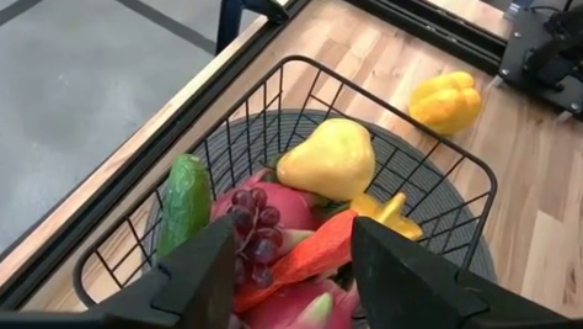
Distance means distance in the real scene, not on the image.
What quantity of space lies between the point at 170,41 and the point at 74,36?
1.415 ft

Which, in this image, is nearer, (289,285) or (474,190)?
(289,285)

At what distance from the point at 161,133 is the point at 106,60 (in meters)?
1.495

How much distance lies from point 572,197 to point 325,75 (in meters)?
0.359

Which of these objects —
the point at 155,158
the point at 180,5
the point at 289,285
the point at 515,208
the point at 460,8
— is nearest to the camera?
the point at 289,285

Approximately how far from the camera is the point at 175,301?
0.060 metres

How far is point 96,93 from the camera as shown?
5.296 ft

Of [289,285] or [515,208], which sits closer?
[289,285]

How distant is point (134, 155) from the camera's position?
0.423 meters

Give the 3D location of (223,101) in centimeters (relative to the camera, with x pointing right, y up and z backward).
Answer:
(-8.7, 7.9, -50.0)

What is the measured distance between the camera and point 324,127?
381 millimetres

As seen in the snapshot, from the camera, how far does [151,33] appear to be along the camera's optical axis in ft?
6.106

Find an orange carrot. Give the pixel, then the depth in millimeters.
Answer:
(298, 258), 306 millimeters

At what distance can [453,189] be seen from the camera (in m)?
0.502

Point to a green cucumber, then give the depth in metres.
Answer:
(186,199), 0.281 metres

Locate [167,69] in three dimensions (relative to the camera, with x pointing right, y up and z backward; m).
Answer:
(-0.559, 0.427, -1.762)

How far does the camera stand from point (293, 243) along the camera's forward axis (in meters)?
0.323

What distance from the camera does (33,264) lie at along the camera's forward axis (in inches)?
13.39

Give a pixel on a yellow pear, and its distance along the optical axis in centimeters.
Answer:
(326, 162), 36.8 centimeters

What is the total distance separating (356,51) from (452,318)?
57.9 centimetres
